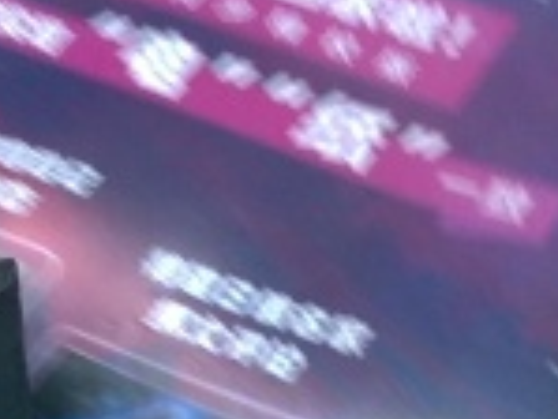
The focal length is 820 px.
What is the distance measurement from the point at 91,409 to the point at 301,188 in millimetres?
43

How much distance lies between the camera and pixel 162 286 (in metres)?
0.111

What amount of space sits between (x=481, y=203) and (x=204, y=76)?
0.048 m

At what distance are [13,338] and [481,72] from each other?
0.279 feet

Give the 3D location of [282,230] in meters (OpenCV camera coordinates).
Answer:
(0.001, 0.003, 0.116)

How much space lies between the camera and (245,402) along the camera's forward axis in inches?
4.03

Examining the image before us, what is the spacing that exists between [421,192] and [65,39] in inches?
2.51

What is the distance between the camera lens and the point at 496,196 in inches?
4.69

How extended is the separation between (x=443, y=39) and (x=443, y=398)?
0.205ft

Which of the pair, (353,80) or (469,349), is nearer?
(469,349)

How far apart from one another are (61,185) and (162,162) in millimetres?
15

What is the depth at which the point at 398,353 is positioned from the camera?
106 mm

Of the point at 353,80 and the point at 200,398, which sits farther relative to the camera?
the point at 353,80

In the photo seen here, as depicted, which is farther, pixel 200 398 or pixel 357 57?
pixel 357 57

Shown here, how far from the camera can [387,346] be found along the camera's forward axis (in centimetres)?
10.6

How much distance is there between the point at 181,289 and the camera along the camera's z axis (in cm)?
11.1

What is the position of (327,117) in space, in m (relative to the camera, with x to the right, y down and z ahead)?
(0.008, -0.014, 0.127)

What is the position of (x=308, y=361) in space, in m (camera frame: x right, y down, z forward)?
(0.004, 0.020, 0.105)

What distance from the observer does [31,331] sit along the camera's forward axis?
0.354 ft

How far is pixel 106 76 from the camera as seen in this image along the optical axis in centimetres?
13.2

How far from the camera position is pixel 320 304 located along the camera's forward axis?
0.360 feet
